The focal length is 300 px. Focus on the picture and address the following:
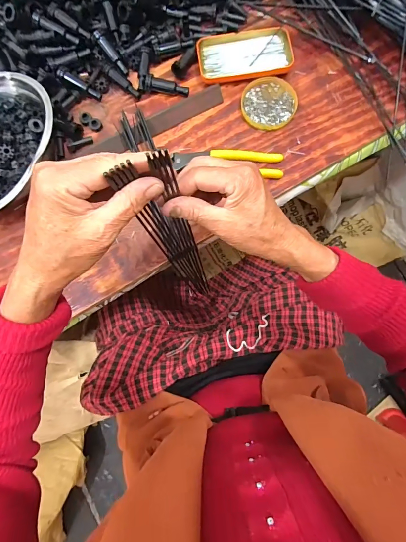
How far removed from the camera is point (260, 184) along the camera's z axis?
27.2cm

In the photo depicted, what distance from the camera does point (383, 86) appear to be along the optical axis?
0.48 m

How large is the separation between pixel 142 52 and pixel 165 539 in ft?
1.92

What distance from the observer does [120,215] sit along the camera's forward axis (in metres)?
0.23

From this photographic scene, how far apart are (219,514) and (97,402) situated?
0.37 metres

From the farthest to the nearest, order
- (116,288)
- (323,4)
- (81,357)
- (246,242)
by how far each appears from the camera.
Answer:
(81,357) → (323,4) → (116,288) → (246,242)

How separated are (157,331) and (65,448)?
66.8cm

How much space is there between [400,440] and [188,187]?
242 millimetres

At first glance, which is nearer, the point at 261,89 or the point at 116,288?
the point at 116,288

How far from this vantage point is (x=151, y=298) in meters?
0.68

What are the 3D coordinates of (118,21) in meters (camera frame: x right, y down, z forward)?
(-0.132, -0.392, 0.469)

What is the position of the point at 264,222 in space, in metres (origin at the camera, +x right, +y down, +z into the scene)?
(0.057, -0.045, 0.276)

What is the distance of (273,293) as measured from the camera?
59.5 cm

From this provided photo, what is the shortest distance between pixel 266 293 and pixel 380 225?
29.88 inches

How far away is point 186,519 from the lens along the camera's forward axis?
173mm

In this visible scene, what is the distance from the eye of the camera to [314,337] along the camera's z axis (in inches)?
21.27

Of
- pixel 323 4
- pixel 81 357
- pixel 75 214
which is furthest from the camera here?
pixel 81 357

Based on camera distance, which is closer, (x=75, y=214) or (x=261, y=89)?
(x=75, y=214)

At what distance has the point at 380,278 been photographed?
305 millimetres

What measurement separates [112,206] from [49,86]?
365 millimetres

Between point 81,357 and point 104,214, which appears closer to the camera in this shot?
point 104,214

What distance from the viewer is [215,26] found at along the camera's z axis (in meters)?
0.49

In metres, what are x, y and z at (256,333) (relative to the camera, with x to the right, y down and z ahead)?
(0.096, 0.110, 0.539)
